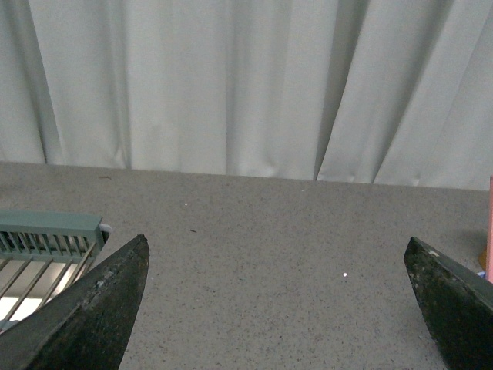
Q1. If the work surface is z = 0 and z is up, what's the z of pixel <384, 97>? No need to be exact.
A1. Approx. 7 in.

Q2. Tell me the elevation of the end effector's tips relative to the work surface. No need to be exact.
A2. Approx. 11 in.

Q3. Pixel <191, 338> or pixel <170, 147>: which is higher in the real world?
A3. Pixel <170, 147>.

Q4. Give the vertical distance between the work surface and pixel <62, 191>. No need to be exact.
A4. Approx. 0 in.

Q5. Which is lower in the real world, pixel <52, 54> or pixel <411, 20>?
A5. Pixel <52, 54>.

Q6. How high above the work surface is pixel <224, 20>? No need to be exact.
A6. Approx. 12 in.

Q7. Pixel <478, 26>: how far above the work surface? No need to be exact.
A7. Approx. 12 in.

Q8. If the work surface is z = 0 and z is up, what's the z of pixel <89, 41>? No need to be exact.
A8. Approx. 10 in.

